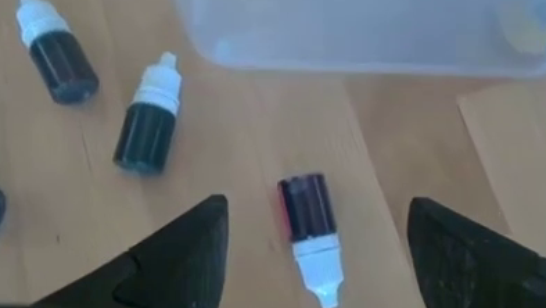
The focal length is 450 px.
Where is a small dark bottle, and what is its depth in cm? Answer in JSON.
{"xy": [71, 79], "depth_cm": 16.9}
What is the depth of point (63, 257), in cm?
16.4
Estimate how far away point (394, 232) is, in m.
0.181
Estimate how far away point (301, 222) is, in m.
0.166
